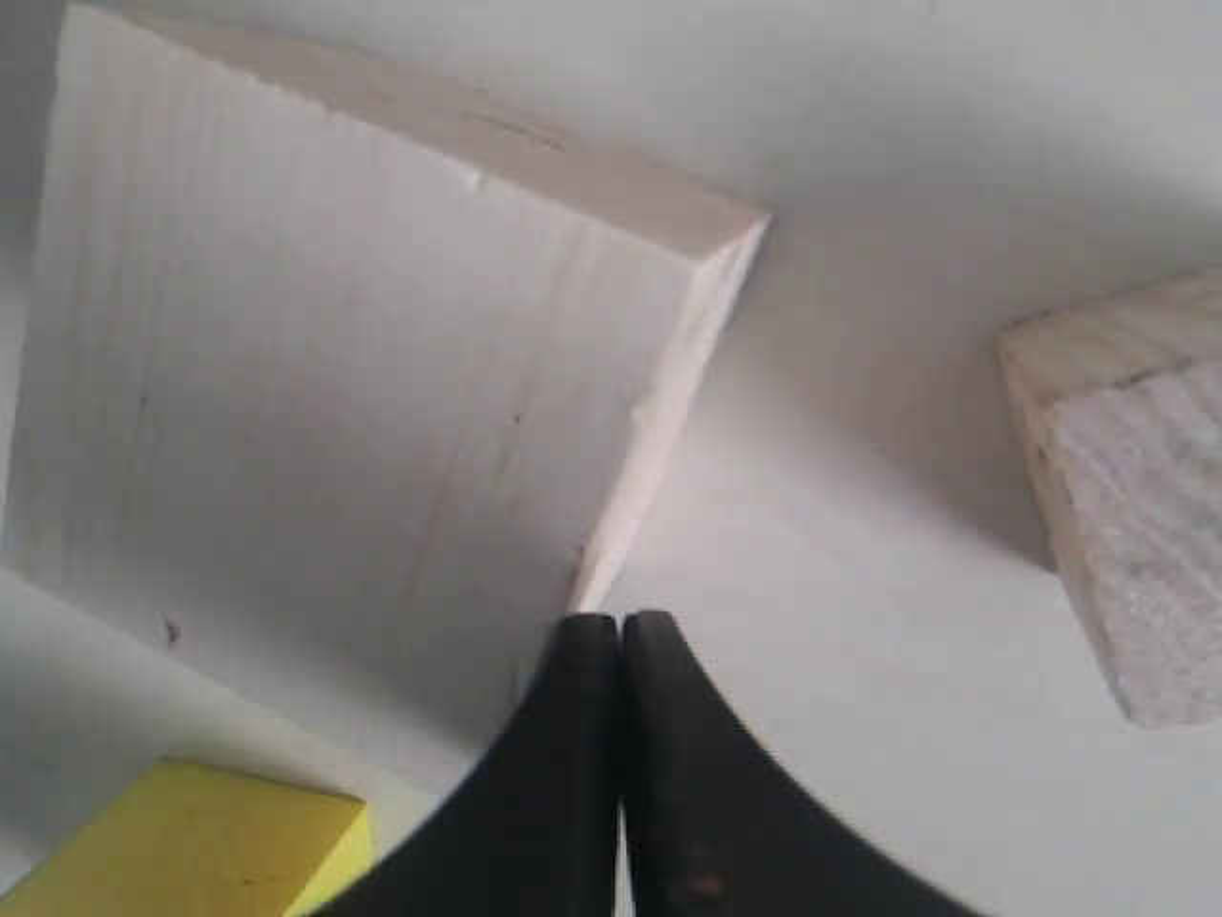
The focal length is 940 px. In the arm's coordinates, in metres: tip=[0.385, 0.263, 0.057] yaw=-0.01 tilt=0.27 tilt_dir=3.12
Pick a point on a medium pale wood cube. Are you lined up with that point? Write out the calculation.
Medium pale wood cube: at (1131, 518)
Spot straight below the gripper: (712, 467)
Gap right in the picture ~ 0.061 m
Gap up in the picture ~ 0.022 m (measured in the arm's xy plane; from this camera angle, the point appears below the landing spot)
Picture right, in the arm's axes = (cos(yaw), sin(yaw)) = (cos(-0.01), sin(-0.01)) = (1.000, -0.010)
Picture up, in the arm's axes = (-sin(yaw), cos(yaw)) = (0.010, 1.000)
Move = gap right * picture right + gap up * picture up = 0.061 * (1.000, -0.010) + 0.022 * (0.010, 1.000) = (0.061, 0.021) m
Goal = tip + move = (0.385, 0.263) + (0.061, 0.021) = (0.446, 0.284) m
Distance to move = sqrt(0.061**2 + 0.021**2) = 0.065 m
Lined up (within 0.02 m)? 0.065 >= 0.02, so no
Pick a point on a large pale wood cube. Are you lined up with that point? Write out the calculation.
Large pale wood cube: at (365, 365)
Spot straight below the gripper: (712, 467)
Gap right in the picture ~ -0.032 m
Gap up in the picture ~ 0.040 m
Picture right, in the arm's axes = (cos(yaw), sin(yaw)) = (cos(-0.01), sin(-0.01)) = (1.000, -0.010)
Picture up, in the arm's axes = (-sin(yaw), cos(yaw)) = (0.010, 1.000)
Move = gap right * picture right + gap up * picture up = -0.032 * (1.000, -0.010) + 0.040 * (0.010, 1.000) = (-0.032, 0.040) m
Goal = tip + move = (0.385, 0.263) + (-0.032, 0.040) = (0.353, 0.303) m
Distance to move = sqrt((-0.032)**2 + 0.040**2) = 0.051 m
Lined up (within 0.02 m)? 0.051 >= 0.02, so no
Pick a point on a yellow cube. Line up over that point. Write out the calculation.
Yellow cube: at (193, 841)
Spot straight below the gripper: (712, 467)
Gap right in the picture ~ -0.114 m
Gap up in the picture ~ -0.101 m
Picture right, in the arm's axes = (cos(yaw), sin(yaw)) = (cos(-0.01), sin(-0.01)) = (1.000, -0.010)
Picture up, in the arm's axes = (-sin(yaw), cos(yaw)) = (0.010, 1.000)
Move = gap right * picture right + gap up * picture up = -0.114 * (1.000, -0.010) + (-0.101) * (0.010, 1.000) = (-0.115, -0.100) m
Goal = tip + move = (0.385, 0.263) + (-0.115, -0.100) = (0.270, 0.163) m
Distance to move = sqrt((-0.115)**2 + (-0.100)**2) = 0.152 m
Already lined up (within 0.02 m)? 0.152 >= 0.02, so no
